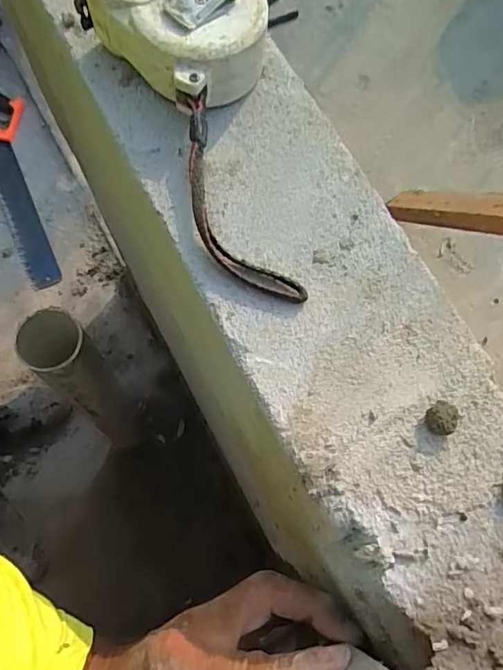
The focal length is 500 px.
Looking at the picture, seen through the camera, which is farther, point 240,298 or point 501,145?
point 501,145

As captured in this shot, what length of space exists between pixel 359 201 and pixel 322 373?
86 mm

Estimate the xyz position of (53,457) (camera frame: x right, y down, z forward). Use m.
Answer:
(-0.409, 0.257, 1.030)

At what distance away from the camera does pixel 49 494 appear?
1000 millimetres

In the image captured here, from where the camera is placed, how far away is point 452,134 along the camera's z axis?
50.85 inches

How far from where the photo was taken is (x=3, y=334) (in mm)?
1145

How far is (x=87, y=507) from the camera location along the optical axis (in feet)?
3.224

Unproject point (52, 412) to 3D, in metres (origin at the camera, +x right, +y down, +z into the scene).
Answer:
(-0.411, 0.164, 1.039)

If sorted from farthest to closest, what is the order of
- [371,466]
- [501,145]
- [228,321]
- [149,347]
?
1. [501,145]
2. [149,347]
3. [228,321]
4. [371,466]

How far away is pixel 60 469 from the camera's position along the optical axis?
3.350 feet

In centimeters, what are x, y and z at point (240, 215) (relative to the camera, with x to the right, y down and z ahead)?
(-0.5, -5.4, 23.6)

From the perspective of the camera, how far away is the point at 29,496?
39.19 inches

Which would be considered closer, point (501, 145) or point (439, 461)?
point (439, 461)

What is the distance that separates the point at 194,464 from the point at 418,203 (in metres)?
0.691

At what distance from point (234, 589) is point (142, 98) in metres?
0.250

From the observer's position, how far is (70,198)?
51.14 inches

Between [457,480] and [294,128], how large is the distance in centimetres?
18.0

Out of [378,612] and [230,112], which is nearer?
[378,612]

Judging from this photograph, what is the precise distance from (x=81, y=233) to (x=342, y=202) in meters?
1.125

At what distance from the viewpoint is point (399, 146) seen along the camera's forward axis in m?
1.262

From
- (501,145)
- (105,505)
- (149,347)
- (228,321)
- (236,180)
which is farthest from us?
(501,145)

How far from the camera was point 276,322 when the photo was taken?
0.218 meters

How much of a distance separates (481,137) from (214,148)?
127.1 centimetres
